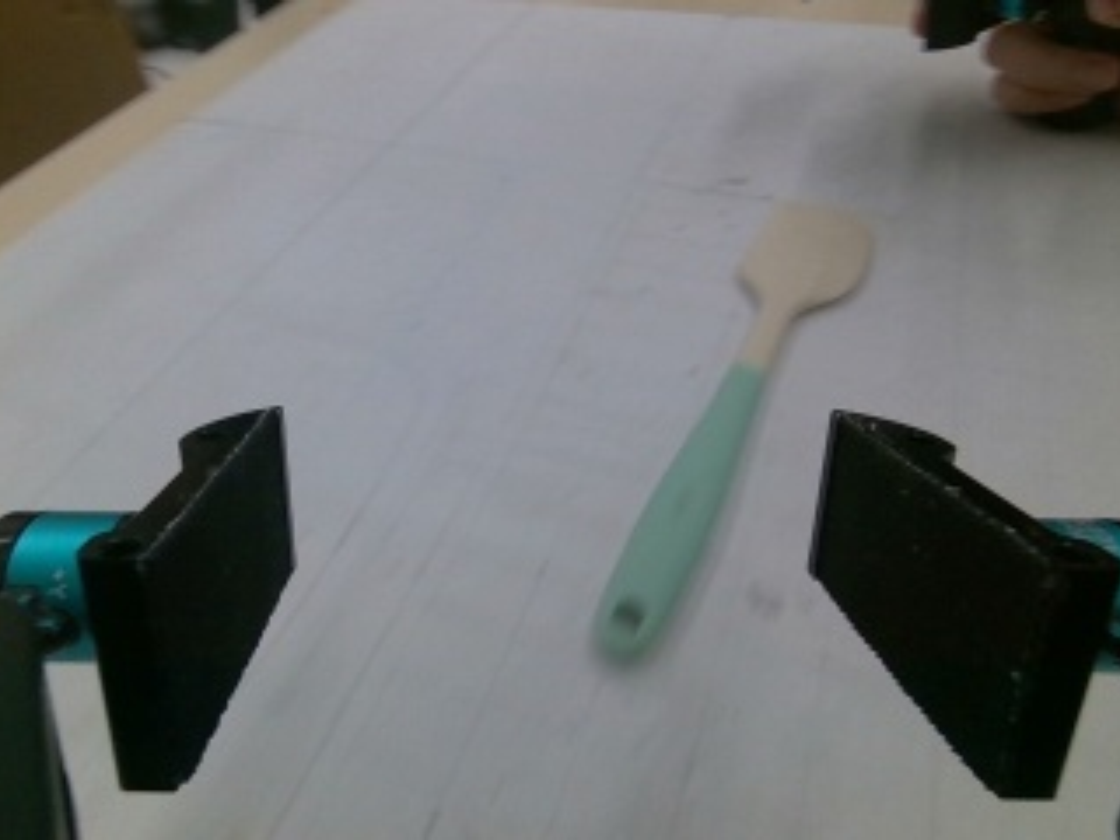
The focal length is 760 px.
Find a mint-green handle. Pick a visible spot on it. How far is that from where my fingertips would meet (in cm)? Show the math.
Where the fingertips would meet: at (548, 463), depth ≈ 11.2 cm
Mint-green handle: at (673, 530), depth ≈ 20.6 cm
Forward = object depth - fingertip depth = 20.6 - 11.2 = 9.4 cm
Right of the fingertips ≈ 4.3 cm
Down from the fingertips ≈ 2.4 cm
Straight-line distance = sqrt(forward^2 + right^2 + down^2) = sqrt(9.4^2 + 4.3^2 + 2.4^2) = 10.6 cm
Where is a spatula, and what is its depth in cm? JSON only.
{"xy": [806, 260], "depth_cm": 29.3}
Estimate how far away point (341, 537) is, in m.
0.215
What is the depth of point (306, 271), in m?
0.311
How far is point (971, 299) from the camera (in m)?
0.268
